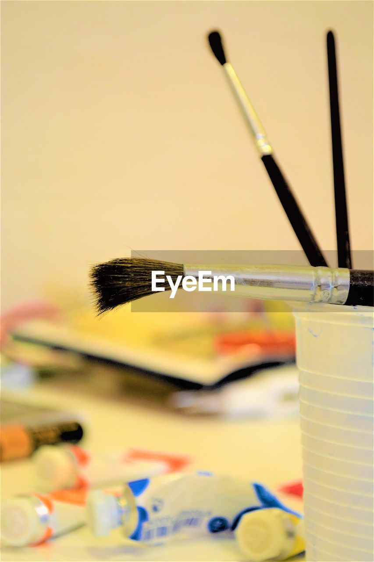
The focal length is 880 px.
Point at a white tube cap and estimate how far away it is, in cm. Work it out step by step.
Location: (54, 467)
Endpoints: (43, 445), (64, 487)
Size in pixels = √((64 − 43)² + (487 − 445)²) = 47 px
Physical size ≈ 1.6 cm
Depth = focal length × physical size / size in pixels = 880 × 1.6 / 47 = 30.0 cm
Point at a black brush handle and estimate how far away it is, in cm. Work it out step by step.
Location: (338, 160)
Endpoints: (330, 31), (345, 267)
Size in pixels = √((345 − 330)² + (267 − 31)²) = 236 px
Physical size ≈ 6.6 cm
Depth = focal length × physical size / size in pixels = 880 × 6.6 / 236 = 24.6 cm
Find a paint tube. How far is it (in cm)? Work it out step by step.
Location: (97, 466)
Endpoints: (33, 469), (190, 461)
Size in pixels = √((190 − 33)² + (469 − 461)²) = 157 px
Physical size ≈ 5.4 cm
Depth = focal length × physical size / size in pixels = 880 × 5.4 / 157 = 30.3 cm
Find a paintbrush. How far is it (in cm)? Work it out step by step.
Location: (246, 282)
Endpoints: (91, 277), (372, 284)
Size in pixels = √((372 − 91)² + (284 − 277)²) = 281 px
Physical size ≈ 6.9 cm
Depth = focal length × physical size / size in pixels = 880 × 6.9 / 281 = 21.6 cm
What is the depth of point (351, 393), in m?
0.217
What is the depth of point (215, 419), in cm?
40.3
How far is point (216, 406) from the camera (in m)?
0.410
